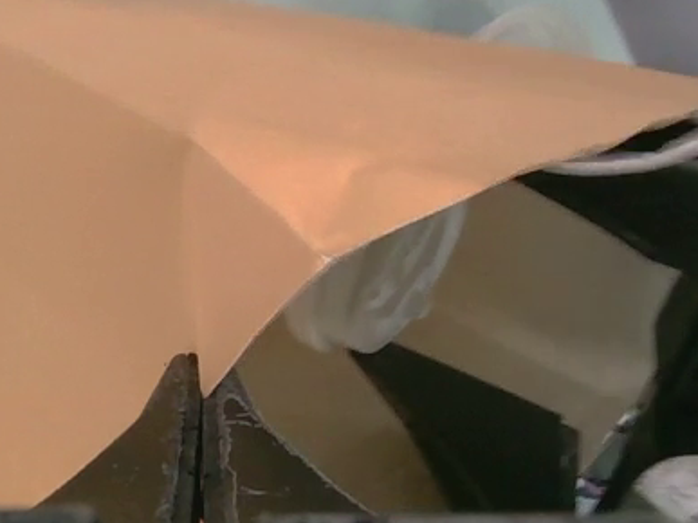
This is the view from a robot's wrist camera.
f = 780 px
**Question:** Tell me: the spot at [53, 379] or the spot at [430, 242], which is nearer the camera?
**Answer:** the spot at [53, 379]

**Question:** Give the depth of the spot at [284, 101] relative to the camera.
**Answer:** 14.8cm

**Question:** Depth order question: does the spot at [148, 71] come after the spot at [148, 498] going away from the camera? (Y/N)
**Answer:** Y

**Question:** Of the spot at [192, 82] and the spot at [437, 253], which is a longer way from the camera?
**Answer:** the spot at [437, 253]

**Question:** If you measured straight from the spot at [430, 242] to the spot at [192, 82] with a ruler, what would you get?
**Answer:** 13.2cm

**Question:** Length of the straight line joining the spot at [437, 253] and the spot at [148, 71]?
**Answer:** 14.0cm

